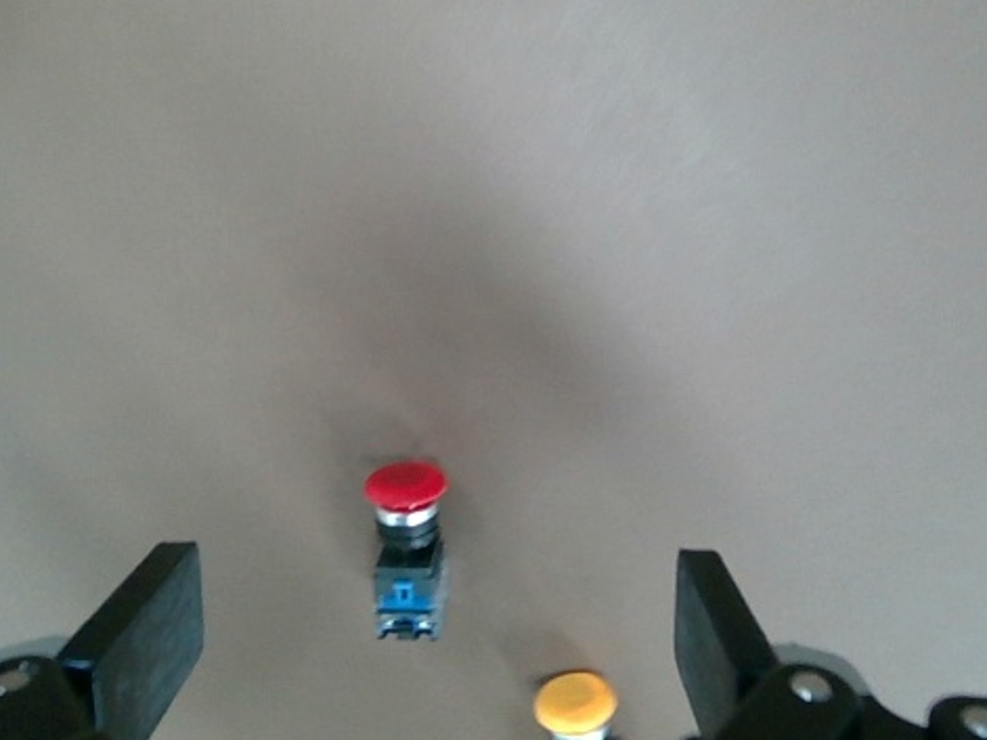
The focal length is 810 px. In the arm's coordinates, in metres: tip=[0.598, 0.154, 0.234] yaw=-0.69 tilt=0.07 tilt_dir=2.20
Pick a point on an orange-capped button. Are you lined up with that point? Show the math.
Orange-capped button: pixel (575, 707)
Where the gripper would land: (507, 349)
Error right in the image ≈ 0.032 m
Error up in the image ≈ -0.171 m
Image right, in the arm's axes = (cos(yaw), sin(yaw)) = (cos(-0.69), sin(-0.69)) = (0.771, -0.637)
Image up, in the arm's axes = (-sin(yaw), cos(yaw)) = (0.637, 0.771)
Move = error right × image right + error up × image up = 0.032 × (0.771, -0.637) + (-0.171) × (0.637, 0.771) = (-0.084, -0.152) m
Goal = tip + move = (0.598, 0.154) + (-0.084, -0.152) = (0.514, 0.002) m
Distance to move = √((-0.084)² + (-0.152)²) = 0.174 m
Lined up (within 0.02 m)? 0.174 ≥ 0.02, so no
